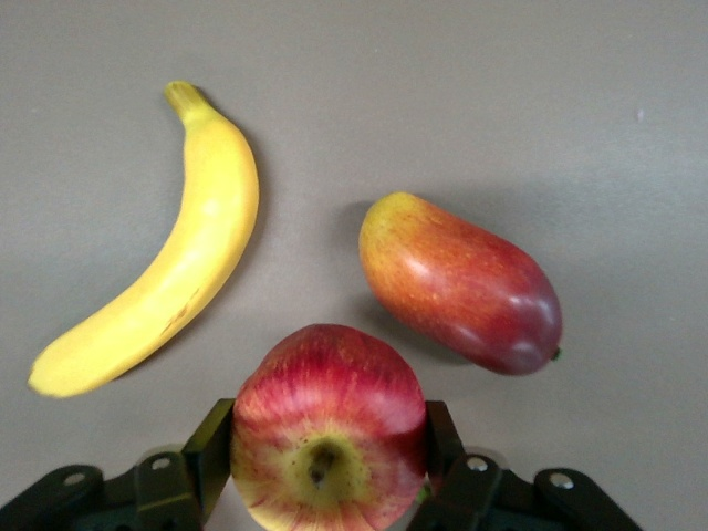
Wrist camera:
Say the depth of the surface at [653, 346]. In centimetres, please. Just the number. 26.1
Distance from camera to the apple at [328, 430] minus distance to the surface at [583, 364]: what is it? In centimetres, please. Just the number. -13.0
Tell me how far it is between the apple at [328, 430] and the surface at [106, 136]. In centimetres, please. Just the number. 21.9
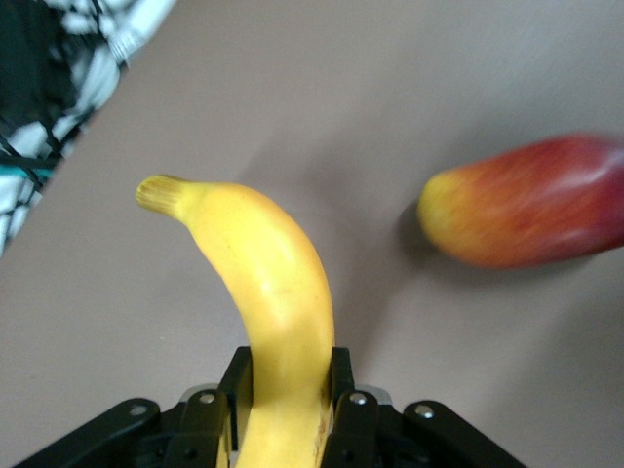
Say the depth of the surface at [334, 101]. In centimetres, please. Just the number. 24.8
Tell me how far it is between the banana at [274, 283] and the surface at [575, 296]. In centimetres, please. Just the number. 19.8
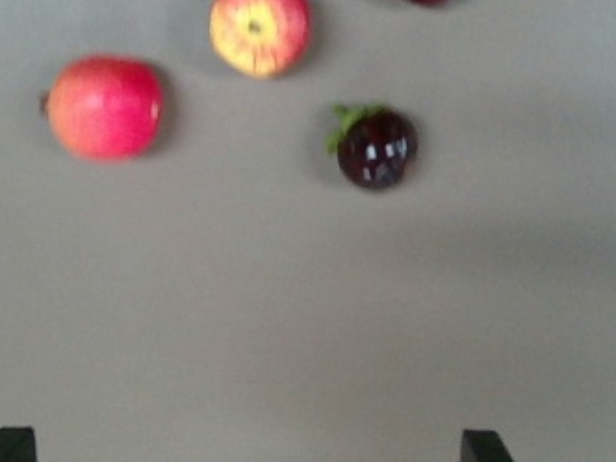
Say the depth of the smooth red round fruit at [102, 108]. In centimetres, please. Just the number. 48.2
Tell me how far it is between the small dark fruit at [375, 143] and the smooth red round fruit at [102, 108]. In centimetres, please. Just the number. 18.9
